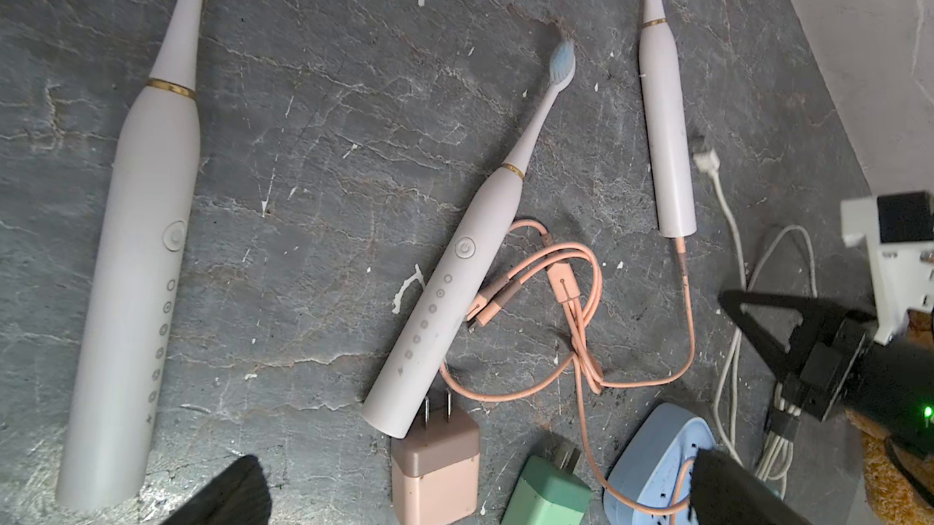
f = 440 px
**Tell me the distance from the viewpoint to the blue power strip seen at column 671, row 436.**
13 in

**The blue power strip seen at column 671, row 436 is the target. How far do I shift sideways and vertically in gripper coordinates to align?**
right 5 in; down 7 in

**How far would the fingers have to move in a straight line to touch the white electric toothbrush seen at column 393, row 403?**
5 in

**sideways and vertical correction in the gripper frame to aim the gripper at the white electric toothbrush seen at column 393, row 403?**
left 2 in; down 3 in

